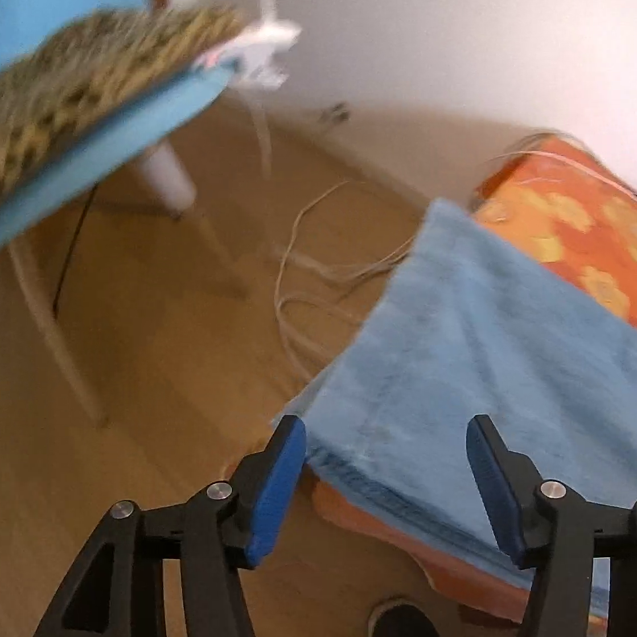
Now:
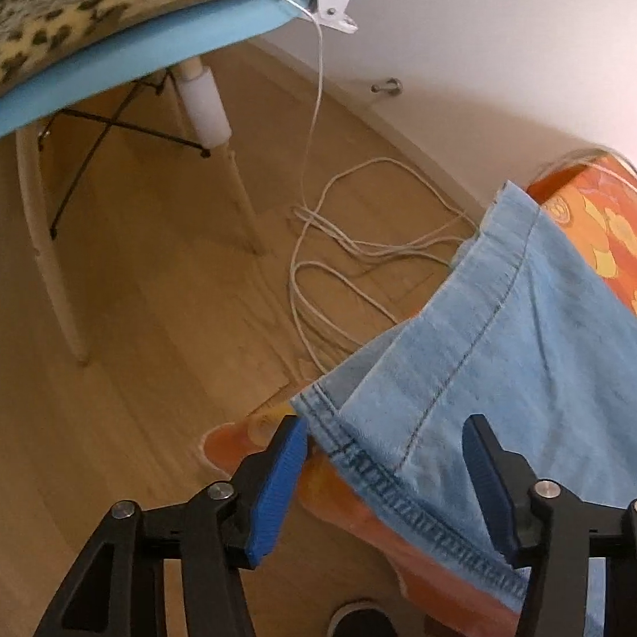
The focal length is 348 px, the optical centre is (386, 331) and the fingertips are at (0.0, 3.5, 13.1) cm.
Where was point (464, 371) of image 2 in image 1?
[402, 376]
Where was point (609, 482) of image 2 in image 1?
[569, 454]
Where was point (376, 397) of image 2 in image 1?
[327, 408]
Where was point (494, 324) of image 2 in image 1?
[426, 332]
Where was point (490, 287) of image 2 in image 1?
[418, 303]
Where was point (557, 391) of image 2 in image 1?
[495, 379]
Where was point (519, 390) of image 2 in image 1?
[456, 384]
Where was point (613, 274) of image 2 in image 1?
[558, 257]
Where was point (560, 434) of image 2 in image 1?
[501, 415]
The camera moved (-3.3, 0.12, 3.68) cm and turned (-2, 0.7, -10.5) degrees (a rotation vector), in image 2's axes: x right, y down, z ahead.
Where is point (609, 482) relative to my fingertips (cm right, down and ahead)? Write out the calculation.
Match in image 1: (569, 454)
Lens distortion: too large to triangulate
Estimated depth ≈ 15.5 cm
Right of the camera ≈ 12.7 cm
Down from the camera ≈ 8.6 cm
Offset = (right, down, depth) - fingertips = (12.7, 8.6, 15.5) - (0.0, 3.5, 13.1) = (12.7, 5.1, 2.4) cm
Would the fingertips close on that exact spot? no
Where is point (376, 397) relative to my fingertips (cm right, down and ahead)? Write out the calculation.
Match in image 1: (327, 408)
Lens distortion: small
With the camera's turn undone = (327, 408) rotated by (2, -0.7, 10.5) degrees = (311, 383)
Shift in x = 311 - 376 = -65 px
Pixels from centre = 311 - 386 = -75 px
Depth = (focal length · move right - pixels from centre · move ahead) / shift = (348 · (-3.3) - (-75) · 3.68) / (-65) = (-1148.4 - (-276)) / (-65) = -872.4 / (-65) = 13.4 cm
Right of the camera = (x - centre x) · depth / focal length = (376 - 386) · 13.4 / 348 = -0.4 cm
Down from the camera = (y - centre y) · depth / focal length = (397 - 331) · 13.4 / 348 = 2.5 cm
Offset = (right, down, depth) - fingertips = (-0.4, 2.5, 13.4) - (0.0, 3.5, 13.1) = (-0.4, -1.0, 0.3) cm
Would the fingertips close on that exact spot? maybe
